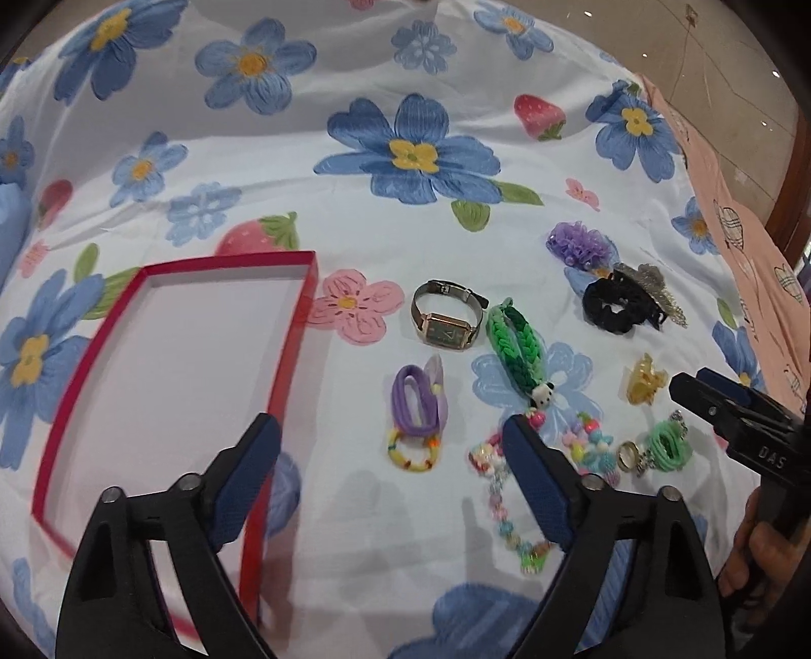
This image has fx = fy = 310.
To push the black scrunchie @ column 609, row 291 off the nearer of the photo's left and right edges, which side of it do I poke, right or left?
left
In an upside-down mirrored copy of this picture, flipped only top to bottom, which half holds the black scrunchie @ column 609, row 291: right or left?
right
